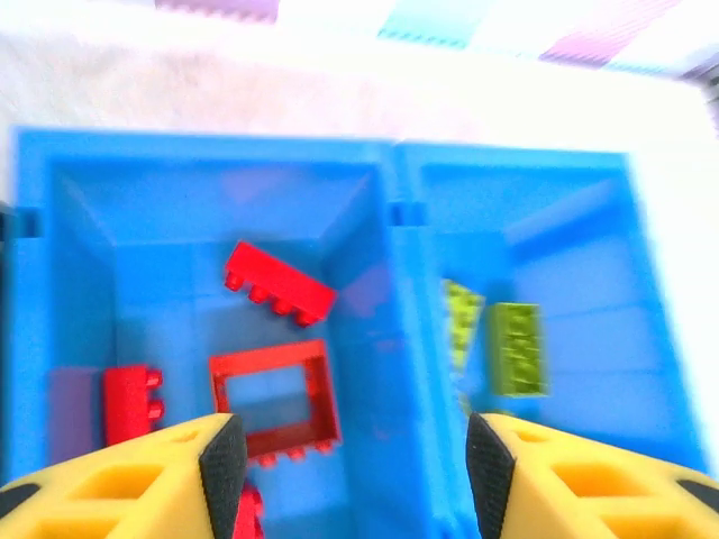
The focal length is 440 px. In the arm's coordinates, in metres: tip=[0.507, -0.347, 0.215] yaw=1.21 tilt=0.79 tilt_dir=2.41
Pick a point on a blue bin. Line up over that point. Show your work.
Blue bin: at (128, 224)
Where the gripper would land: (248, 411)
Gap right in the picture: about -0.071 m
Gap up in the picture: about 0.096 m
Picture right, in the arm's axes = (cos(yaw), sin(yaw)) = (cos(1.21), sin(1.21)) = (0.353, 0.936)
Picture up, in the arm's axes = (-sin(yaw), cos(yaw)) = (-0.936, 0.353)
Move = gap right * picture right + gap up * picture up = -0.071 * (0.353, 0.936) + 0.096 * (-0.936, 0.353) = (-0.115, -0.033) m
Target = tip + move = (0.507, -0.347) + (-0.115, -0.033) = (0.392, -0.380) m
Distance to move = sqrt((-0.115)^2 + (-0.033)^2) = 0.120 m
Lined up before the move (within 0.02 m)? 0.120 >= 0.02, so no
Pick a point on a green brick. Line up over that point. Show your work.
Green brick: at (518, 365)
Where the gripper would land: (248, 411)
Gap right in the picture: about 0.179 m
Gap up in the picture: about 0.027 m
Picture right, in the arm's axes = (cos(yaw), sin(yaw)) = (cos(1.21), sin(1.21)) = (0.353, 0.936)
Picture up, in the arm's axes = (-sin(yaw), cos(yaw)) = (-0.936, 0.353)
Move = gap right * picture right + gap up * picture up = 0.179 * (0.353, 0.936) + 0.027 * (-0.936, 0.353) = (0.038, 0.177) m
Target = tip + move = (0.507, -0.347) + (0.038, 0.177) = (0.545, -0.170) m
Distance to move = sqrt(0.038^2 + 0.177^2) = 0.181 m
Lined up before the move (within 0.02 m)? 0.181 >= 0.02, so no
